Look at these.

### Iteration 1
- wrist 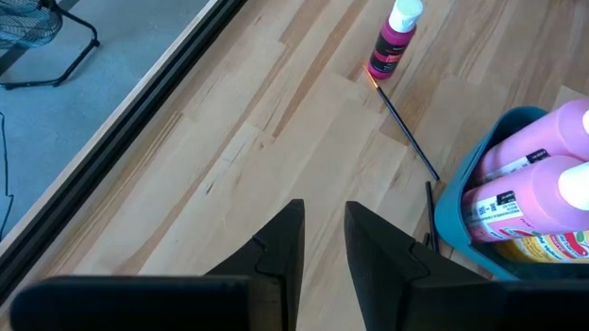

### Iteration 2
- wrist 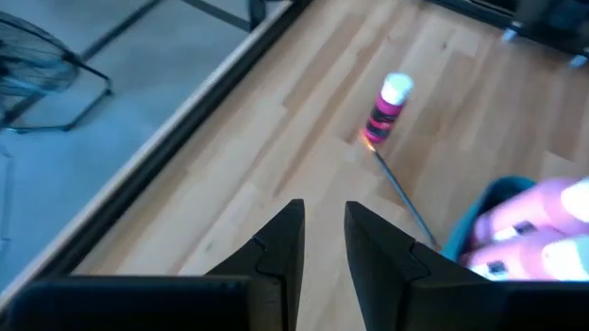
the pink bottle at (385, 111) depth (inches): 13.5

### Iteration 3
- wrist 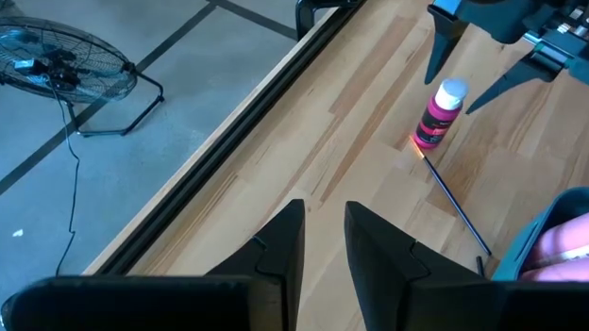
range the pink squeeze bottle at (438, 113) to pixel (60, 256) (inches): 60.2
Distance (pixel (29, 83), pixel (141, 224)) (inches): 53.8
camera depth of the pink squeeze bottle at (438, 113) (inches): 12.7
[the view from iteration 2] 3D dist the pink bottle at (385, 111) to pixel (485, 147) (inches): 6.5
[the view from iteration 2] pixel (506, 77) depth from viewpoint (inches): 17.8
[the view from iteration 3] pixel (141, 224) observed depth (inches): 13.9
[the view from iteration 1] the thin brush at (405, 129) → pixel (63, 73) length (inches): 62.5
